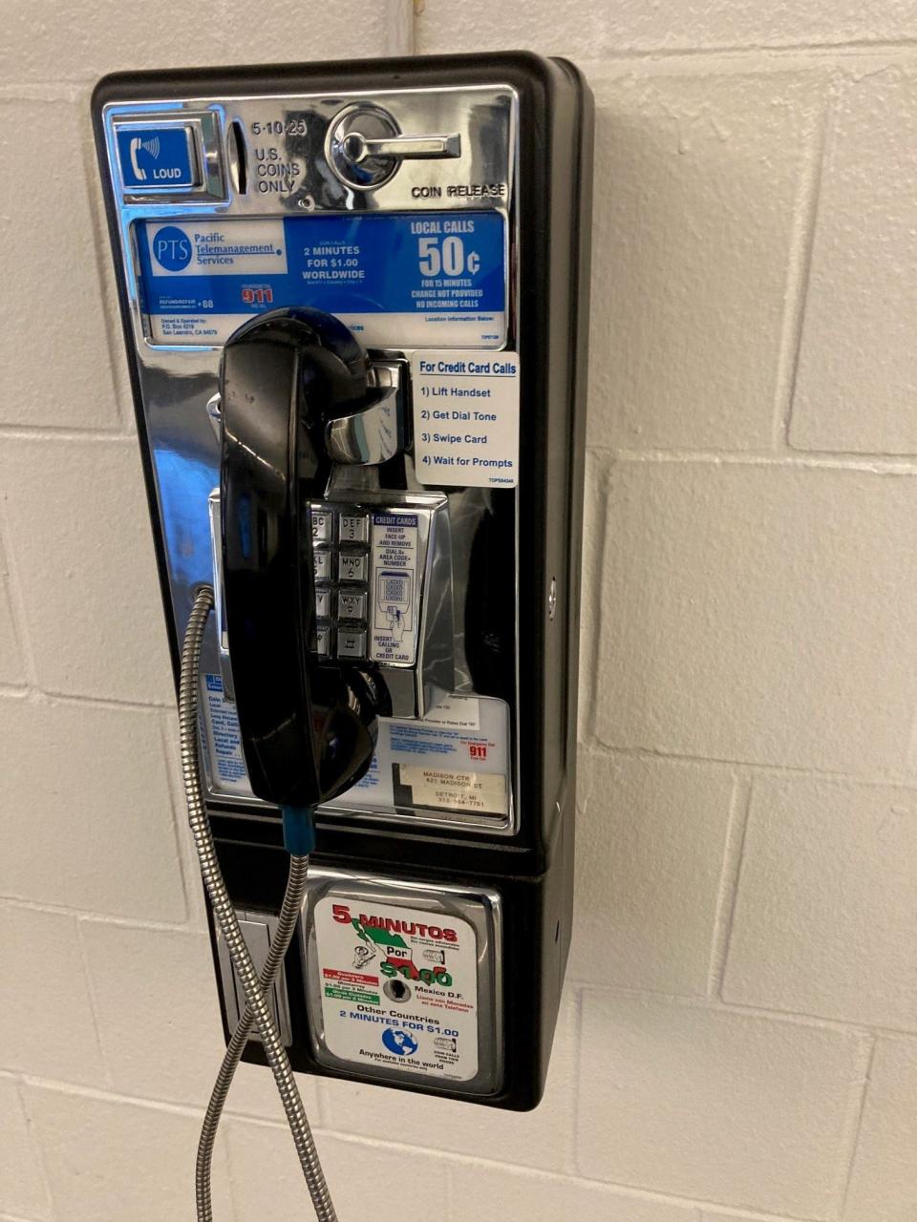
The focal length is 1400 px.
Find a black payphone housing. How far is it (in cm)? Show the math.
Pixel: (387, 522)
Opposite edges: (335, 68), (445, 1094)
Size in the image = √((445 − 335)² + (1094 − 68)²) = 1032 px
True size ≈ 51.4 cm
Distance = focal length × true size / size in the image = 1400 × 51.4 / 1032 = 69.7 cm
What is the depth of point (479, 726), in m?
0.746
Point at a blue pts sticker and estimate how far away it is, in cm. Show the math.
Pixel: (331, 275)
Opposite edges: (140, 275), (504, 279)
Size in the image = √((504 − 140)² + (279 − 275)²) = 364 px
True size ≈ 17.4 cm
Distance = focal length × true size / size in the image = 1400 × 17.4 / 364 = 66.9 cm
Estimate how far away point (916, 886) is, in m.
0.872
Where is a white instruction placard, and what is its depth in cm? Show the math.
Pixel: (466, 417)
Opposite edges: (458, 351), (475, 487)
Size in the image = √((475 − 458)² + (487 − 351)²) = 137 px
True size ≈ 6.6 cm
Distance = focal length × true size / size in the image = 1400 × 6.6 / 137 = 67.4 cm
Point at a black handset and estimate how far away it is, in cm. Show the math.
Pixel: (279, 558)
Opposite edges: (279, 313), (297, 804)
Size in the image = √((297 − 279)² + (804 − 313)²) = 491 px
True size ≈ 23.3 cm
Distance = focal length × true size / size in the image = 1400 × 23.3 / 491 = 66.4 cm
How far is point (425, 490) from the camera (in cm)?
69.0
